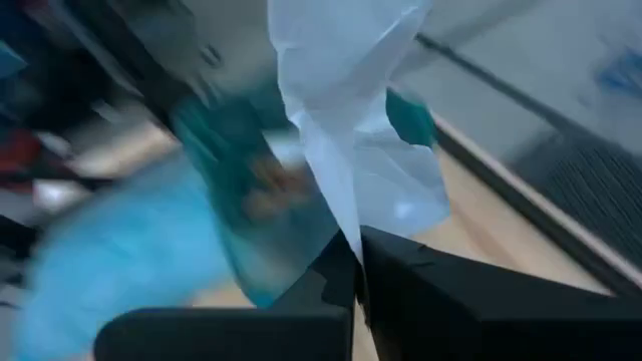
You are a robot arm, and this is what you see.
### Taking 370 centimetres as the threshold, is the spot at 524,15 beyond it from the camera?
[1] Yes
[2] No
2

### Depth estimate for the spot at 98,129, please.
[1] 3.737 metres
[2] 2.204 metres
2

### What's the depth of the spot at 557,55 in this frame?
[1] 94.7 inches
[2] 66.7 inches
2

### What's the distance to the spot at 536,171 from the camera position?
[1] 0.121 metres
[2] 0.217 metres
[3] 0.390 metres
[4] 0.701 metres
4

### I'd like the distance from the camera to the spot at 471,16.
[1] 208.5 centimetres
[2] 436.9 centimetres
1

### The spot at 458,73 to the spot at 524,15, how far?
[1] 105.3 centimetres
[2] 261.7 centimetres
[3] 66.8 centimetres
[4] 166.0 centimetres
3

